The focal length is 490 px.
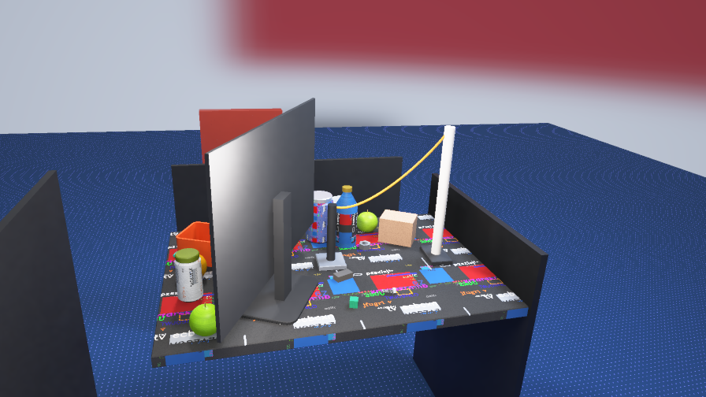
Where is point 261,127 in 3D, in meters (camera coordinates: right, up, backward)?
(-0.190, 0.149, -1.030)

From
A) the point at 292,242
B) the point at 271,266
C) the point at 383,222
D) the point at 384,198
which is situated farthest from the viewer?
the point at 384,198

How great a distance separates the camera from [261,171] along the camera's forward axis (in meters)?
1.054

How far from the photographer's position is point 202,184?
192.9 centimetres

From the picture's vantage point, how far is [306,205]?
1.425 meters

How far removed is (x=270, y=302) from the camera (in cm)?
122.1

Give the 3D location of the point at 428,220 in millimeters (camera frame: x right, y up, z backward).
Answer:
(271, -78, -1779)

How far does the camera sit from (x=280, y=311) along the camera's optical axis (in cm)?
118.8

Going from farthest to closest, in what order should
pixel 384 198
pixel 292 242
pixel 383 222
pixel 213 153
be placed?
pixel 384 198 > pixel 383 222 > pixel 292 242 > pixel 213 153

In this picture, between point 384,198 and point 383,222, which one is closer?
point 383,222

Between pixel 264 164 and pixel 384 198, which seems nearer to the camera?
pixel 264 164

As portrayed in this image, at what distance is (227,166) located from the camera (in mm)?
893

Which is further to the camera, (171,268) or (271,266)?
(171,268)

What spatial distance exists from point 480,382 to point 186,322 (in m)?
0.921

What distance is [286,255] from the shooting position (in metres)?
1.205

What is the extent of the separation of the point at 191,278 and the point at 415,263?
638 millimetres

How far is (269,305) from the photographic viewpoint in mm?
1211

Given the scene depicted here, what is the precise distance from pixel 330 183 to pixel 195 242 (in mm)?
797

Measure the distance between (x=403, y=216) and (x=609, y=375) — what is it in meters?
1.211

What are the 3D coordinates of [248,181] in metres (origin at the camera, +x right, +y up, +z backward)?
(-0.210, 0.034, -0.995)

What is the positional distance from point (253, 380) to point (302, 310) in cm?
88.0

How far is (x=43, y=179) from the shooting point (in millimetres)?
1375

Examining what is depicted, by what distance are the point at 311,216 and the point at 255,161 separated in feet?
1.614
